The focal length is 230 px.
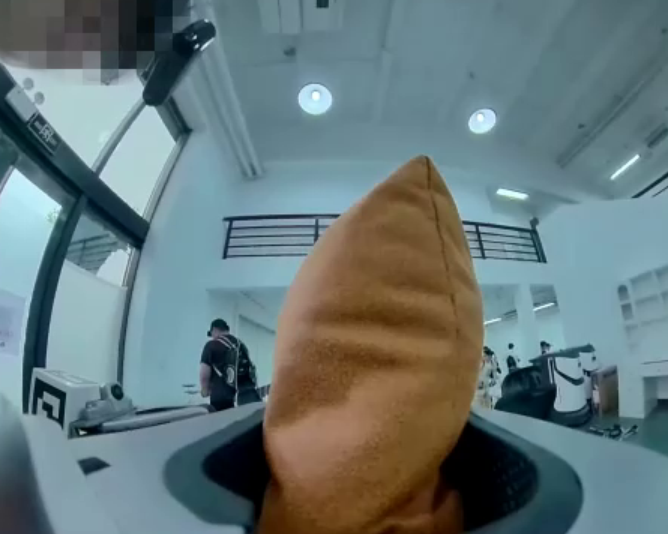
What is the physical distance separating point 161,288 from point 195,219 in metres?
1.14

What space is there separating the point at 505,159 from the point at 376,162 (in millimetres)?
3312

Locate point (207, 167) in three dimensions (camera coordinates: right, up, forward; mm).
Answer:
(-1946, 1542, 3235)

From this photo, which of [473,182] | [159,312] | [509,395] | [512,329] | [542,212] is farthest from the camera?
[512,329]

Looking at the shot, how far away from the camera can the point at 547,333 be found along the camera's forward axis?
15.874 ft

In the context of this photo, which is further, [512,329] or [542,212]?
[512,329]

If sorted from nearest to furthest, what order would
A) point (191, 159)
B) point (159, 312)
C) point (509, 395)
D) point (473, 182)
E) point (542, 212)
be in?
point (509, 395) < point (159, 312) < point (191, 159) < point (473, 182) < point (542, 212)

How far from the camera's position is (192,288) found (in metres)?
2.92

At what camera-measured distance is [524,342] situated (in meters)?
2.91

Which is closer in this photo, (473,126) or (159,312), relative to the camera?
(159,312)

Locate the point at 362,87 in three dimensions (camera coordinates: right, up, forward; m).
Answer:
(0.431, 3.463, 3.797)

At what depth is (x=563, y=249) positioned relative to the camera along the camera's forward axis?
9.489 ft

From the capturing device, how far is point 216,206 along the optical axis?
3.59 meters

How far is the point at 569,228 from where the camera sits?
2771 millimetres

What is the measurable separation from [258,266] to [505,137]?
610.1cm

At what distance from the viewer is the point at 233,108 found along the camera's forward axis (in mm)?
3131

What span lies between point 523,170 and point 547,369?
4.82 metres

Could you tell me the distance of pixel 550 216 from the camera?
128.18 inches

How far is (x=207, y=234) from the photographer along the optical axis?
3.33 meters

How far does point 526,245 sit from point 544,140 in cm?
306.1

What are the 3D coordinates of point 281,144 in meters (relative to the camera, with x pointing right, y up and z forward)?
(-1.114, 2.505, 4.444)

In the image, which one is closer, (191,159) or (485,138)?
(191,159)

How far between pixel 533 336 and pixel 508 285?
1011 millimetres
